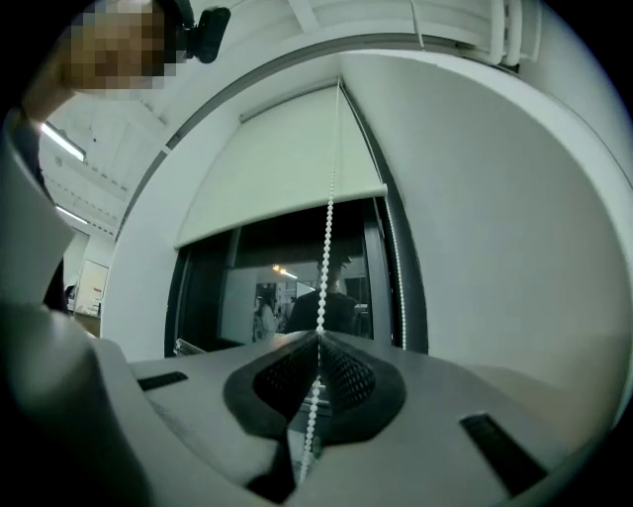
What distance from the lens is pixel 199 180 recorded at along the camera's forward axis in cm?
59.3

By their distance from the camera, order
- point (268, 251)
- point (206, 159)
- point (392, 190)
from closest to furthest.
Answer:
point (392, 190) → point (268, 251) → point (206, 159)

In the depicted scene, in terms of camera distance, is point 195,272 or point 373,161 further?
point 195,272

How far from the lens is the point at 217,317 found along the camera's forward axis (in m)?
0.377

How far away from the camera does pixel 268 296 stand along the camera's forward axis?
1.126 feet

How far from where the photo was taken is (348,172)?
0.323 meters

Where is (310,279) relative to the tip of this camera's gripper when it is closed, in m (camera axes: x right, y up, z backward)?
(-0.010, -0.006, -0.217)

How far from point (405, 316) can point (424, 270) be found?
0.079m

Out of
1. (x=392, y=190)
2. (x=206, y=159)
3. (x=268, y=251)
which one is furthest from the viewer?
(x=206, y=159)

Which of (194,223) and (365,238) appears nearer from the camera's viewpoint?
(365,238)

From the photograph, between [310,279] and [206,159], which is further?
[206,159]

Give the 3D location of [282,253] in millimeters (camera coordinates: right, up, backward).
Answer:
(-88, 0, -367)

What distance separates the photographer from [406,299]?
0.208 m

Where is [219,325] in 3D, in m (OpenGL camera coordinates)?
(-0.288, -0.211, -0.366)

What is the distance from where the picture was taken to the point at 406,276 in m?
0.220

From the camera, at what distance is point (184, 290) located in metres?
0.456

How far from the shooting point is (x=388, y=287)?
9.94 inches

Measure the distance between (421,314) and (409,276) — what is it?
0.202ft

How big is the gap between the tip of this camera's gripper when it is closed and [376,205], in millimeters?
301

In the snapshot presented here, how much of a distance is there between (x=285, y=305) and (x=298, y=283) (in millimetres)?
58

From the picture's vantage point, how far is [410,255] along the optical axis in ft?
0.743

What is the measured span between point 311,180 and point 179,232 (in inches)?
24.03

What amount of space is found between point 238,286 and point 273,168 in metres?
0.370

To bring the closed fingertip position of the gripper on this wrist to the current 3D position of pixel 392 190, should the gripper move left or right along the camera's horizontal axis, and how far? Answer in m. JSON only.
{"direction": "right", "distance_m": 0.163}

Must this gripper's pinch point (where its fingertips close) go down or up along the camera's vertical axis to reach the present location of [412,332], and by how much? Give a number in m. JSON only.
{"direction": "down", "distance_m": 0.066}

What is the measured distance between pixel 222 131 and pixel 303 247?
0.990 metres

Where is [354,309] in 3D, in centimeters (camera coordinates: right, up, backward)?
(7.2, -11.0, -27.8)
